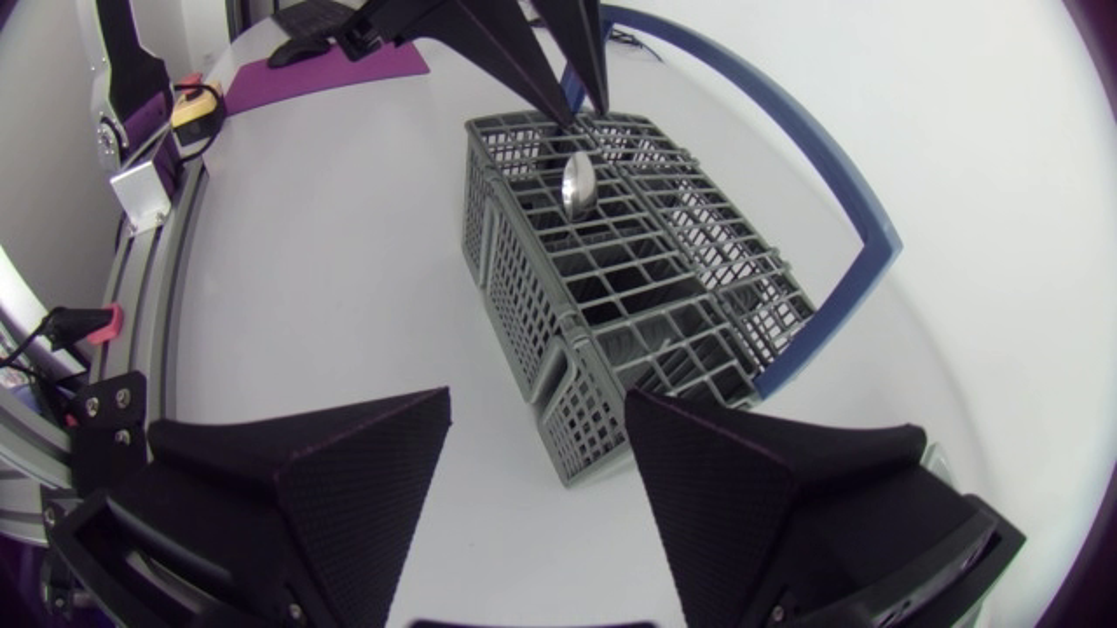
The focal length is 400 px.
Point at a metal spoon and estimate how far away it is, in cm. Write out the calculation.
Position in the image: (580, 177)
Endpoints: (579, 150), (579, 217)
Apparent span = 217 - 150 = 67 px
Real span ≈ 3.3 cm
Depth = focal length × real span / apparent span = 400 × 3.3 / 67 = 19.7 cm
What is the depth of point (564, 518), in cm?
21.5
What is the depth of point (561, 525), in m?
0.212
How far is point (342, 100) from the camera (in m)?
0.452
